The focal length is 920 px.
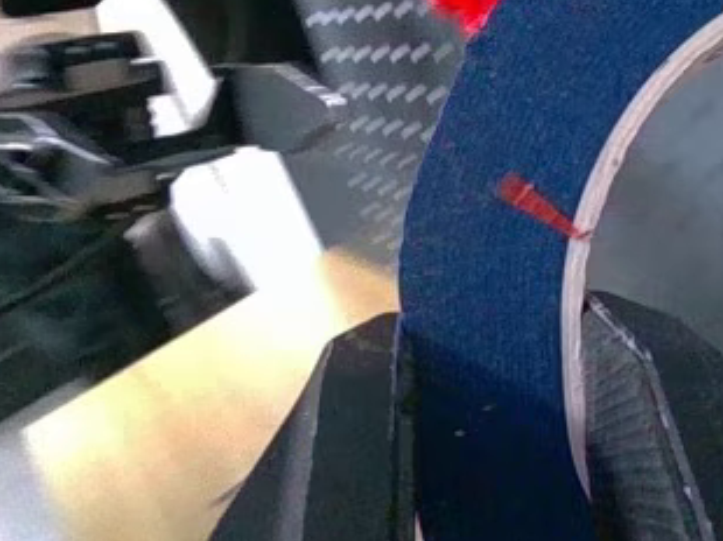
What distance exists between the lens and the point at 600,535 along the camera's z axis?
8.6 cm

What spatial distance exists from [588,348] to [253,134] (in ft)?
0.738

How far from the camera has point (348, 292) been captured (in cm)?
73.7

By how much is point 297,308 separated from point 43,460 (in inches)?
8.77

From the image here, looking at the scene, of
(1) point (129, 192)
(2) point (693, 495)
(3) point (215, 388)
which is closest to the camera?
(2) point (693, 495)

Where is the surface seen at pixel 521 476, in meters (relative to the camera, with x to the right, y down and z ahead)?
(0.016, 0.021, 0.091)

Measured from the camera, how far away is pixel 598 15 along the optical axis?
9.9cm

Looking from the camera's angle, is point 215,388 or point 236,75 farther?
point 215,388

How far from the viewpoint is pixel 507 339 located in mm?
93

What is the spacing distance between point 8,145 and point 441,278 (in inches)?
8.80

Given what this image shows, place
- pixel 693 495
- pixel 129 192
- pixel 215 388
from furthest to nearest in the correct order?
pixel 215 388 → pixel 129 192 → pixel 693 495

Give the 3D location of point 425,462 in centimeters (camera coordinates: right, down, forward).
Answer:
(0.6, 1.9, 9.2)

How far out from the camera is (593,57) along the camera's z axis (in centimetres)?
9.8

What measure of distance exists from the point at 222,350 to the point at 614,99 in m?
0.660

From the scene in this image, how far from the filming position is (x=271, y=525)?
0.069 metres

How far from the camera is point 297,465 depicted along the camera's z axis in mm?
72

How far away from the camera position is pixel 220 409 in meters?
0.658

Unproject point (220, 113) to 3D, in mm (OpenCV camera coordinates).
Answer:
(-48, -54, 317)

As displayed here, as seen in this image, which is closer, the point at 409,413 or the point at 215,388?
the point at 409,413

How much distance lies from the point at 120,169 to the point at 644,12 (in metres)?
0.209

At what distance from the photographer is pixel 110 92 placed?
0.980 feet

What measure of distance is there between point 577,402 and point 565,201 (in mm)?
21
